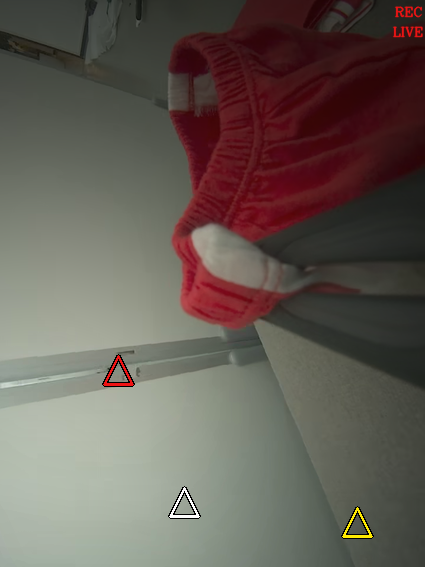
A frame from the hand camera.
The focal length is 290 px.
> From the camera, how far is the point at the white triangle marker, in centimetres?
approx. 48.3 cm
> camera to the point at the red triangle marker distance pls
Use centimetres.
approx. 56.5 cm
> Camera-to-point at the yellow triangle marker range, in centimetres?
approx. 31.7 cm
